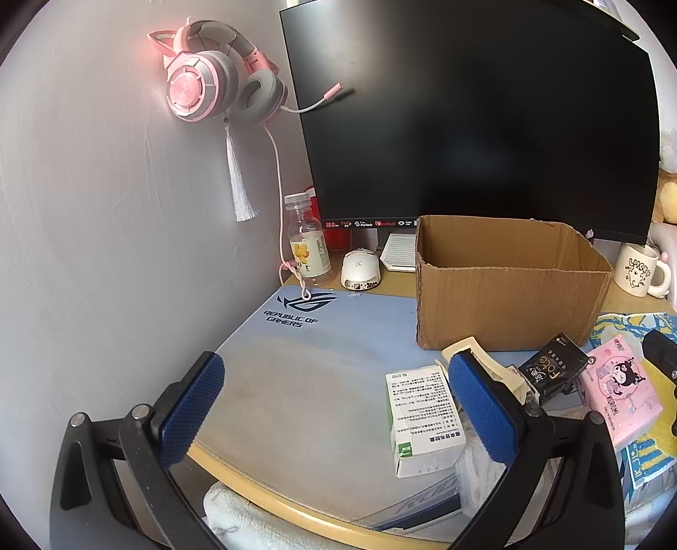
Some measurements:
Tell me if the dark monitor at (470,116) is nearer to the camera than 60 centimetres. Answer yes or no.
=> Yes.
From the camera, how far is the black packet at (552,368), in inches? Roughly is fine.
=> I'd estimate 7 inches.
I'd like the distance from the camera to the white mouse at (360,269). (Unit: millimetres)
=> The depth is 412 millimetres.
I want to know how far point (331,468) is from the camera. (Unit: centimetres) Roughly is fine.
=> The camera is 17 centimetres from point (331,468).
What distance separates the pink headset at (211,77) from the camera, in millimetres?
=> The camera is 210 millimetres from the pink headset at (211,77).
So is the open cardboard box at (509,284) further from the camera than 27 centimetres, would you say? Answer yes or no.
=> No.
